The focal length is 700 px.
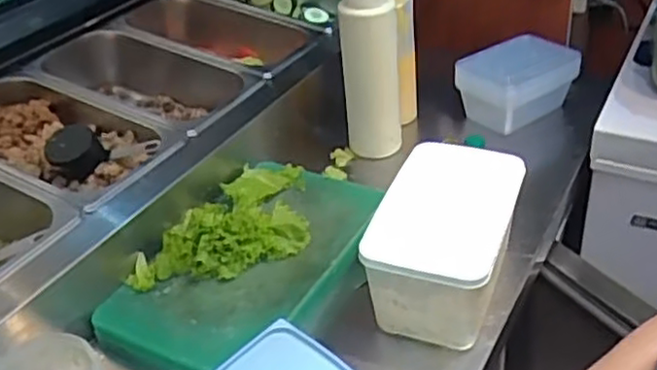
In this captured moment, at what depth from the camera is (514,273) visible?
0.802 m

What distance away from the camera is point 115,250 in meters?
0.799

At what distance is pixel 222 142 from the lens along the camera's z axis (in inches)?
36.18

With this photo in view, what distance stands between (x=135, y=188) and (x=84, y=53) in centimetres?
36.4

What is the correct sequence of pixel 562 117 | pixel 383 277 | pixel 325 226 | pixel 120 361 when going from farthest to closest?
pixel 562 117 > pixel 325 226 > pixel 120 361 > pixel 383 277

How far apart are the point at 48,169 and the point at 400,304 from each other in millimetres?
465

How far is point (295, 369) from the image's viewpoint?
2.225ft

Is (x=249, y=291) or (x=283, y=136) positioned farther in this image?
(x=283, y=136)

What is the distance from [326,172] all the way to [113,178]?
0.280 metres

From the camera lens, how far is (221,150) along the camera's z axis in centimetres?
91.9

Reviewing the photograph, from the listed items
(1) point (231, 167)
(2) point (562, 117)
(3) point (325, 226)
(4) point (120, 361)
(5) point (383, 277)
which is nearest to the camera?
(5) point (383, 277)

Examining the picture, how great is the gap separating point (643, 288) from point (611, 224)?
0.103m

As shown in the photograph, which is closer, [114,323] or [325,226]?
[114,323]

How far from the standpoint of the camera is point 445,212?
721 millimetres

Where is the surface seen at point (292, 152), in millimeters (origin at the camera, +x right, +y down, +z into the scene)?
(-54, -48, 1044)

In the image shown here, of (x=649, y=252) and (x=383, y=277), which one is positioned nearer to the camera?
(x=383, y=277)

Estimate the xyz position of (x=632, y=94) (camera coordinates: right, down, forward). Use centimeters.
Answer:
(44.9, -13.3, 101.7)

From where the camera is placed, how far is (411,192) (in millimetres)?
743

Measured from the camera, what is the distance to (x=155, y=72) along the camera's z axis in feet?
3.666

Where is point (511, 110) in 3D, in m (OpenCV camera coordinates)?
(0.269, -0.110, 1.017)

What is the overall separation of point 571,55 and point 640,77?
0.109 m

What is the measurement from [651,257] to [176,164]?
2.202 feet

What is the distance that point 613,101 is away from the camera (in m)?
1.000
